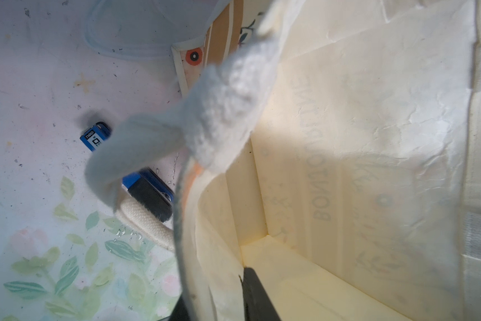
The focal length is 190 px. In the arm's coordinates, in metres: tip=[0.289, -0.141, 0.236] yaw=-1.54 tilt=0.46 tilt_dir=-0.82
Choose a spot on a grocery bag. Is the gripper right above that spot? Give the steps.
Grocery bag: pixel (368, 130)
Where the gripper would land: (172, 173)
Error right in the image ≈ 0.178 m
Error up in the image ≈ 0.063 m
Image right, in the arm's axes = (cos(yaw), sin(yaw)) = (cos(-1.54), sin(-1.54)) = (0.031, -1.000)
Image up, in the arm's axes = (-sin(yaw), cos(yaw)) = (1.000, 0.031)
Move = error right × image right + error up × image up = 0.178 × (0.031, -1.000) + 0.063 × (1.000, 0.031) = (0.069, -0.176) m
Goal = tip + move = (0.289, -0.141) + (0.069, -0.176) = (0.358, -0.317) m
Distance to move = √(0.069² + (-0.176)²) = 0.189 m
Lined up (within 0.02 m)? 0.189 ≥ 0.02, so no
